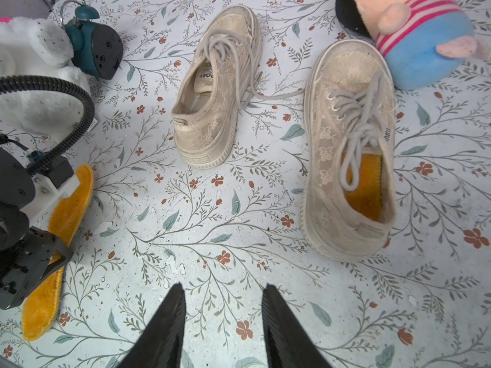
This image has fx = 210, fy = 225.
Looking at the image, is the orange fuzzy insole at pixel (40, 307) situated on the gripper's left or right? Left
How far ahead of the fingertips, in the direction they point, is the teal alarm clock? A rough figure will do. 14 inches
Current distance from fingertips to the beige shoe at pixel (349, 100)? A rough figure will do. 9 inches
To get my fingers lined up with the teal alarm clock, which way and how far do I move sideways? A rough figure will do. Left: 9 inches
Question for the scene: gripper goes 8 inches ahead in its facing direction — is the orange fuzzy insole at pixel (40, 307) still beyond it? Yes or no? No
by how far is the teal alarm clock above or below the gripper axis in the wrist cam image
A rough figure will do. Up: 5 inches
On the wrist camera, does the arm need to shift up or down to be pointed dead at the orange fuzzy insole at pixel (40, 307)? Down
